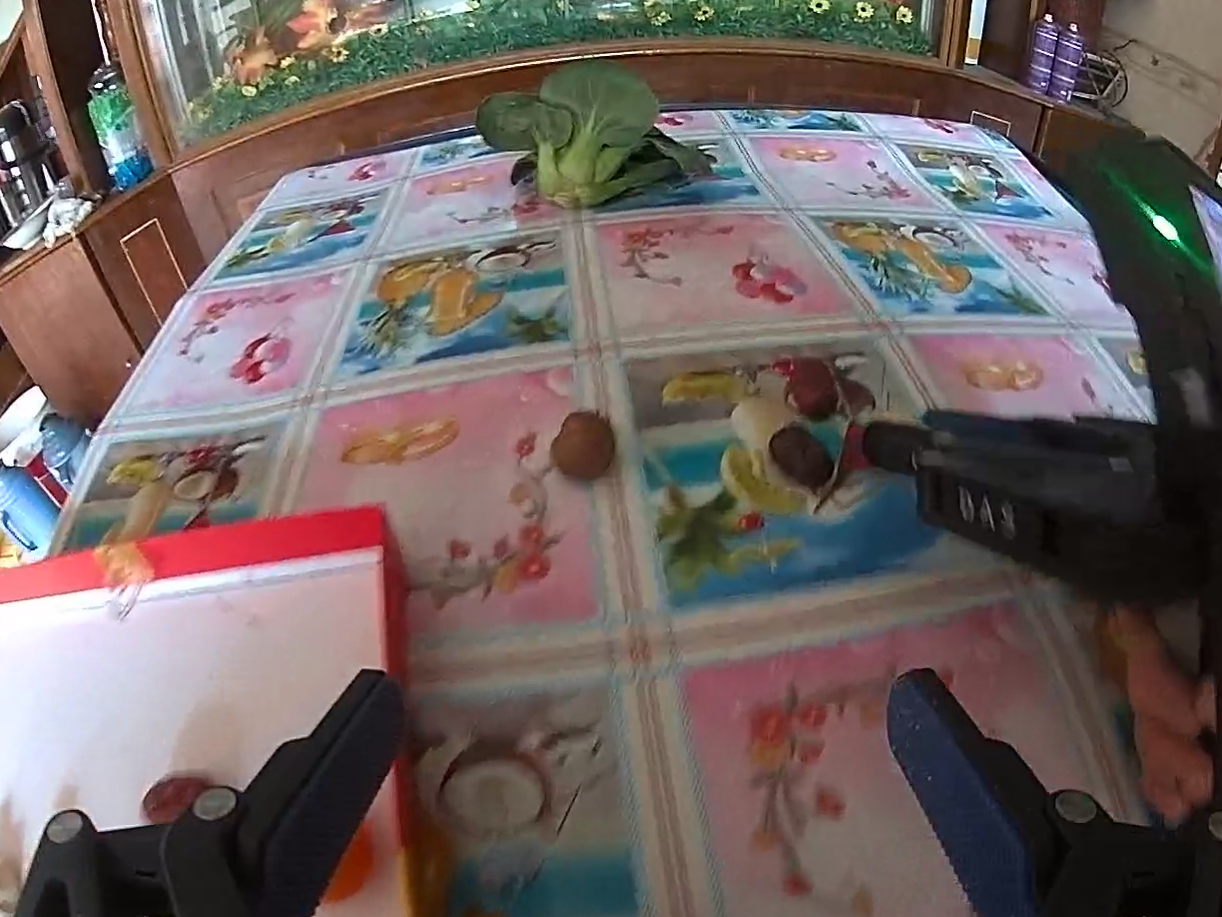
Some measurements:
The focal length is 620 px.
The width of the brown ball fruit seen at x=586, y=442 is 0.022 metres.
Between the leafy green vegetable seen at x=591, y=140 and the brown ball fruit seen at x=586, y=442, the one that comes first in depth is the brown ball fruit.
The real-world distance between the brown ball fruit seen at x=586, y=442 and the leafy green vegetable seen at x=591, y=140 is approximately 0.249 metres.
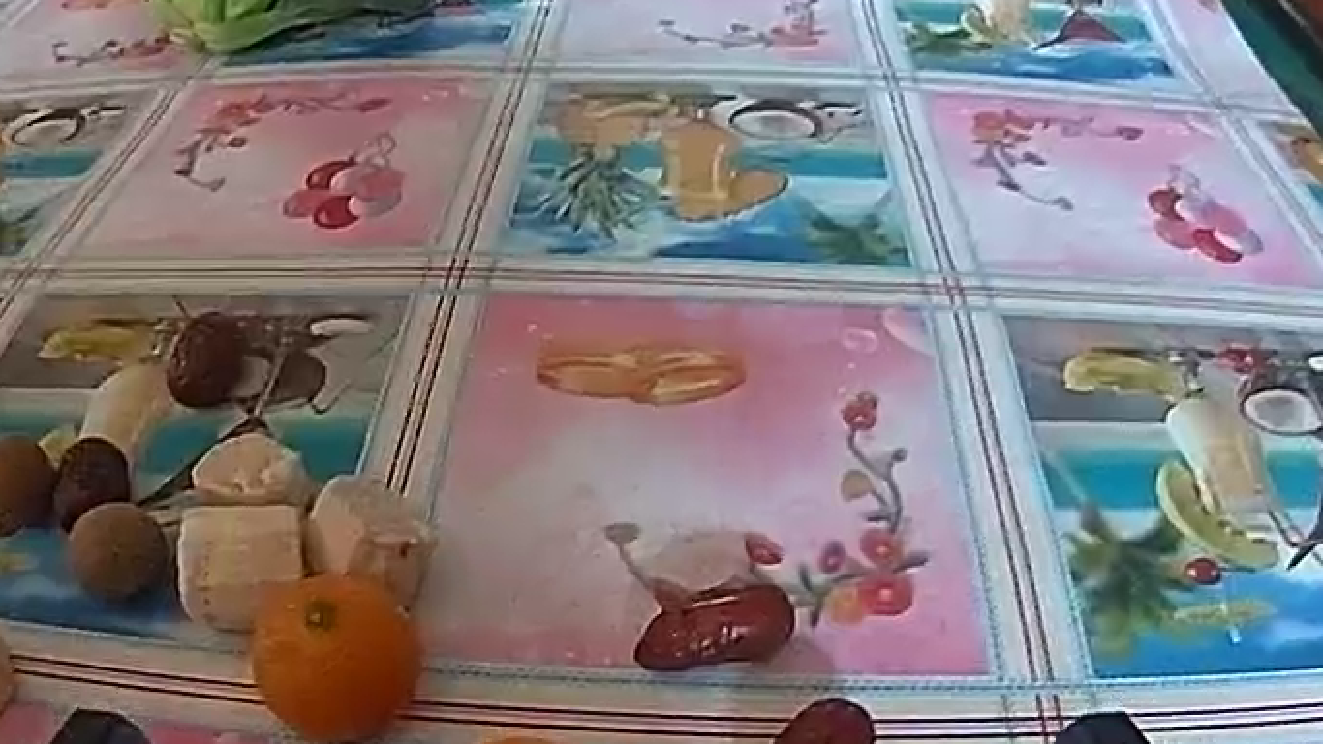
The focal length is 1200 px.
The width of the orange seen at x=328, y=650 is 0.031 metres.
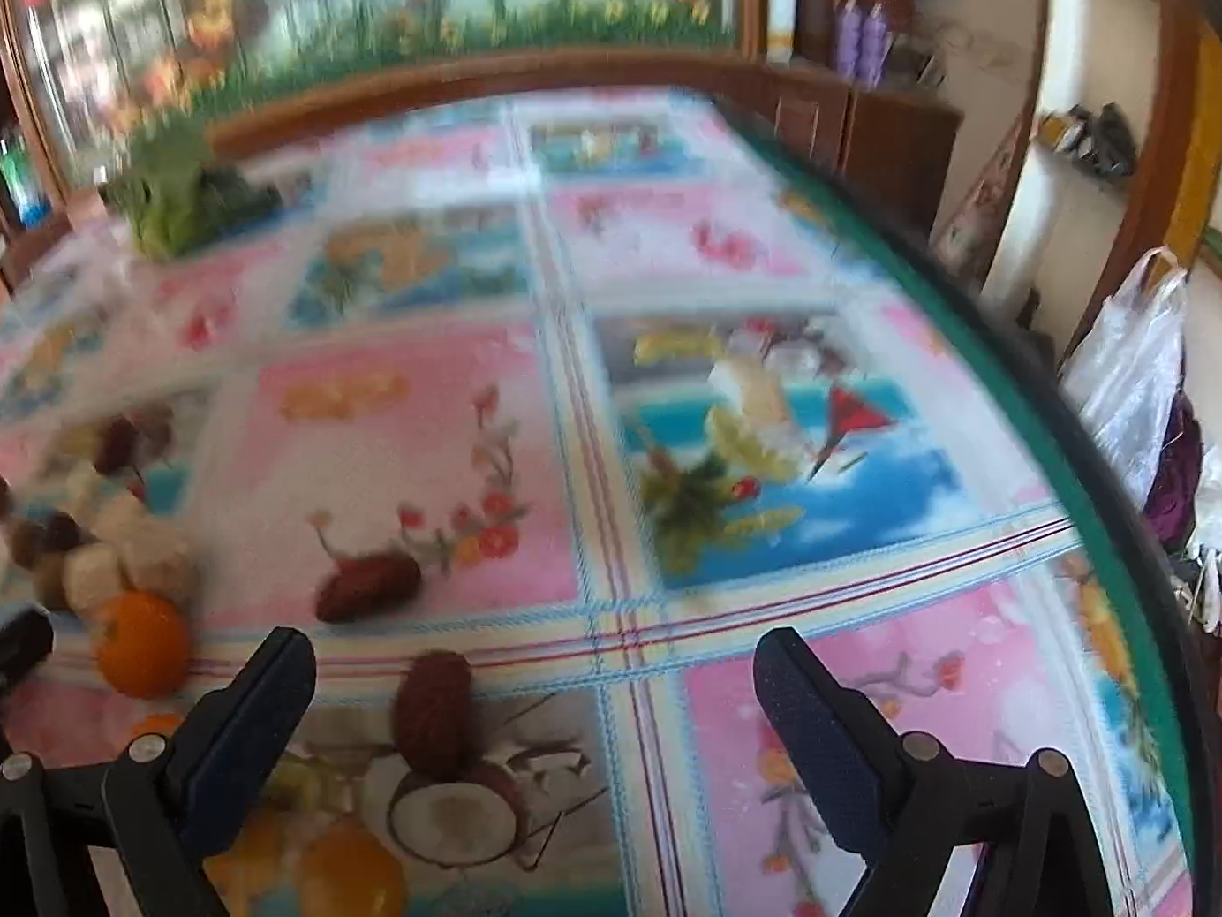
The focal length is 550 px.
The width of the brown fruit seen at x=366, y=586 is 0.016 metres.
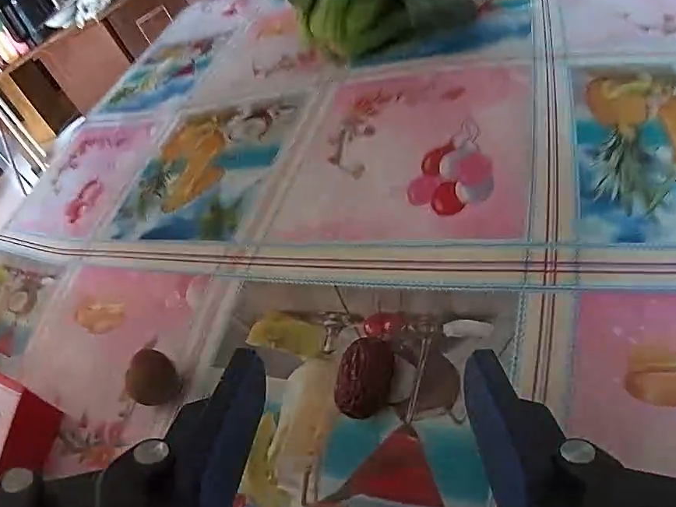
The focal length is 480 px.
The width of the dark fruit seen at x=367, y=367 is 0.019 metres.
